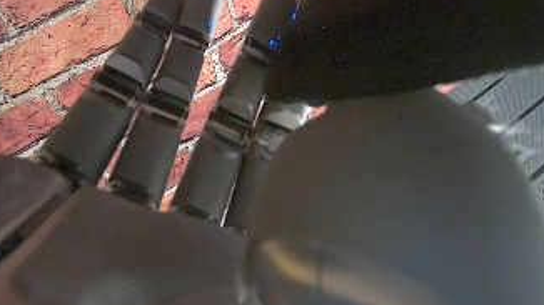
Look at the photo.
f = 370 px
Operator: Judging from the image, how far is the surface at x=77, y=24 from the surface at x=64, y=42?
(a) 2.8 cm (b) 5.3 cm (c) 9.8 cm
Robot: a
Operator: Checking: how far is the surface at x=77, y=24 from my camera right now?
(a) 9.9 cm (b) 44.2 cm (c) 20.9 cm
Robot: b
Operator: Kindly provide the distance between the surface at x=12, y=70 and the surface at x=67, y=35.
(a) 11.7 cm (b) 8.1 cm
Robot: b
Operator: What's the depth of the surface at x=84, y=45 in this frame?
(a) 45.8 cm (b) 24.2 cm
Robot: a
